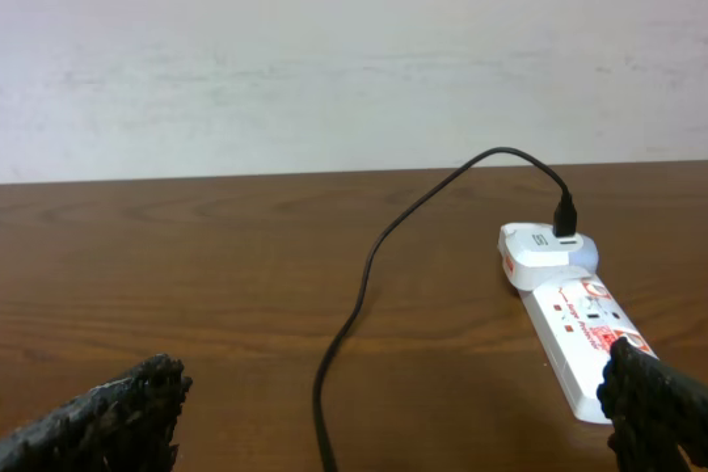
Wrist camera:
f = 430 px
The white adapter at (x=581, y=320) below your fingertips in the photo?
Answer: no
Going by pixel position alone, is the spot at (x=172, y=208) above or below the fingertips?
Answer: above
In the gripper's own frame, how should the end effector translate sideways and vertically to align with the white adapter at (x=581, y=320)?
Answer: 143 mm to the right; 112 mm down
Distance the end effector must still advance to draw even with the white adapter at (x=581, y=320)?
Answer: 181 mm
